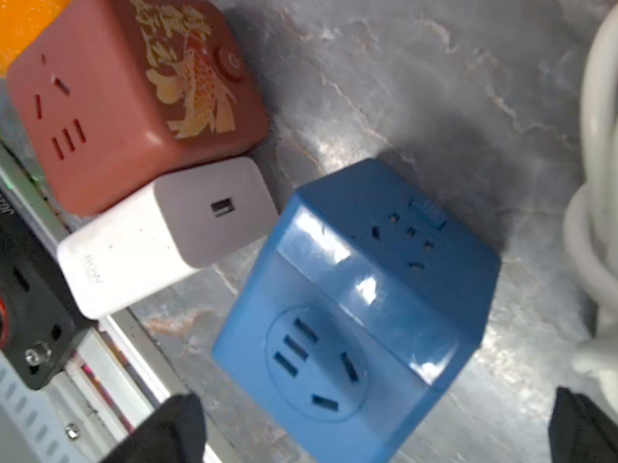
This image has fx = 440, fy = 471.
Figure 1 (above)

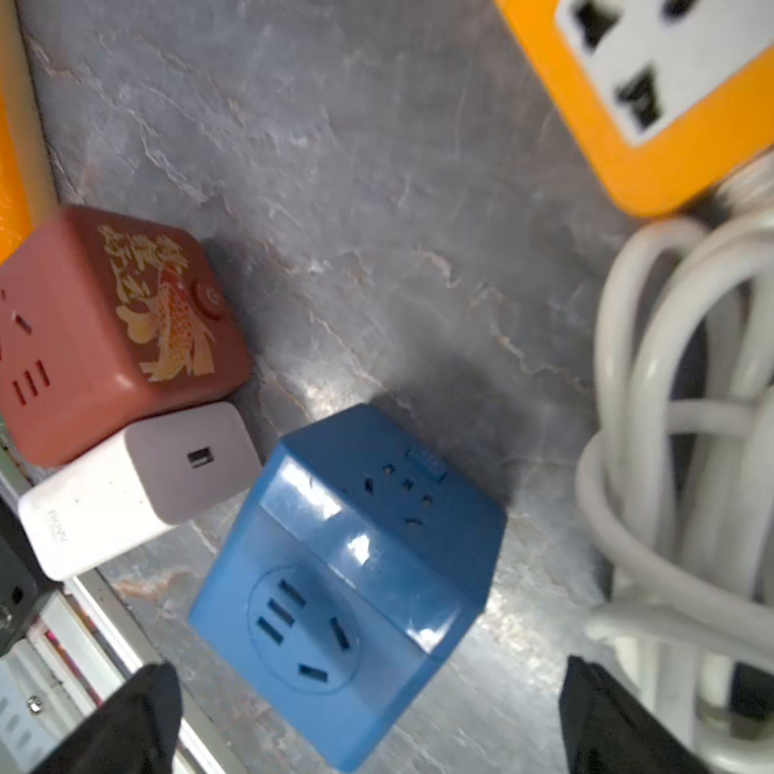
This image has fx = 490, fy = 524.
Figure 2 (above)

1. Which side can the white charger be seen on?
left
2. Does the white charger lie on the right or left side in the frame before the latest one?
left
